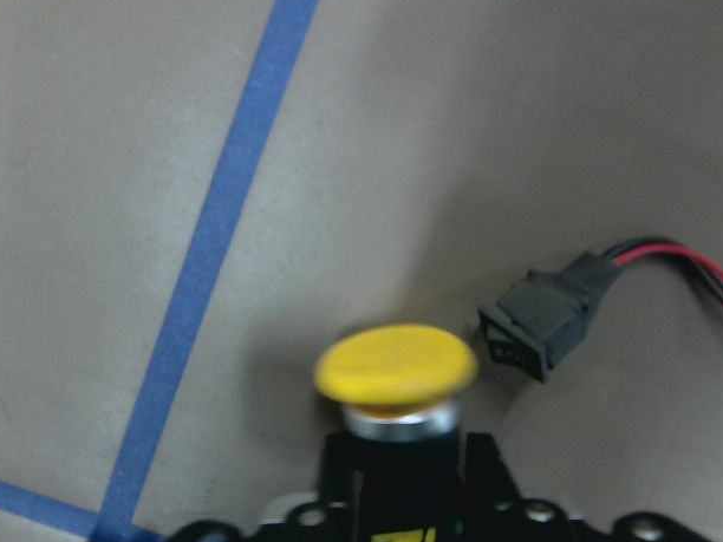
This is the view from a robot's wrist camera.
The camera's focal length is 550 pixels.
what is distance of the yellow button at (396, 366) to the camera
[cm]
14.1 cm.
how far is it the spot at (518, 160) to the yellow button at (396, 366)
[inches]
Just about 2.5 in.
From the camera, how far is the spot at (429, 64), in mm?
The camera is 142 mm from the spot at (429, 64).
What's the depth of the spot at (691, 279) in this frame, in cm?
Looks like 15.7 cm.
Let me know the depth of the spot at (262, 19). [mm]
The spot at (262, 19) sits about 138 mm away.
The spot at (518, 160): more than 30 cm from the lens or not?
No
